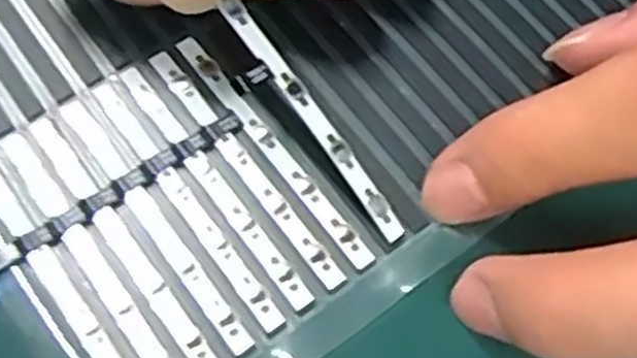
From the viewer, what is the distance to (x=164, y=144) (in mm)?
159

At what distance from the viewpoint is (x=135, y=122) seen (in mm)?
162

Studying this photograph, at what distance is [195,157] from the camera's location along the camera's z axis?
0.521 ft

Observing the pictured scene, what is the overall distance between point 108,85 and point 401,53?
0.060 m

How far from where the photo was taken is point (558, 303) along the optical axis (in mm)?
121

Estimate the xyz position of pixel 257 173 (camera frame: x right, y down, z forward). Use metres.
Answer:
(-0.012, -0.001, 0.158)

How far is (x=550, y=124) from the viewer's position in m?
0.134

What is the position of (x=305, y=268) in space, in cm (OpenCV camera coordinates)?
(-0.2, 1.6, 15.0)

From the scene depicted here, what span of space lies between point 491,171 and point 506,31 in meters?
0.044

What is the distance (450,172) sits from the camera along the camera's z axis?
14.8 cm

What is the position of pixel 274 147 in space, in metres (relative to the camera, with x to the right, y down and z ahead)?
(-0.008, -0.006, 0.160)

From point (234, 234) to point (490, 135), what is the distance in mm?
50

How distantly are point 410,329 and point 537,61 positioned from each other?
0.064m

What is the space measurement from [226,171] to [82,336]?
1.54 inches

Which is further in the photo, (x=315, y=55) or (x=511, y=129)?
(x=315, y=55)

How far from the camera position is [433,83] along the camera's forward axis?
6.66 inches

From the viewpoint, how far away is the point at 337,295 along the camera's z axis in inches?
5.82

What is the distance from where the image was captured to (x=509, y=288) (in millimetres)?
131

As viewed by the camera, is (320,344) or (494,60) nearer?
(320,344)

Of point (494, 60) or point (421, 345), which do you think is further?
point (494, 60)
